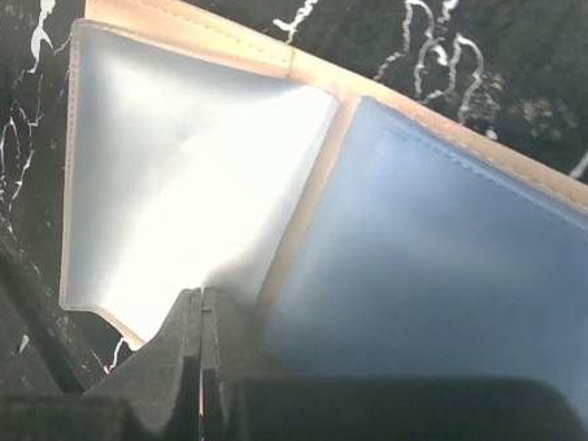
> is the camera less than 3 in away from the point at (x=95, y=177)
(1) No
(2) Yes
(1)
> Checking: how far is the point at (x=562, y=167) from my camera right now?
4 in
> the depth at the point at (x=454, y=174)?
4 in
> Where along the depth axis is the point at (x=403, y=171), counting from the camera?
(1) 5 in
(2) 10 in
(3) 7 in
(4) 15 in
(1)
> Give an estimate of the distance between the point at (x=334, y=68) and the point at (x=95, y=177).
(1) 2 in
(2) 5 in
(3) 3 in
(3)
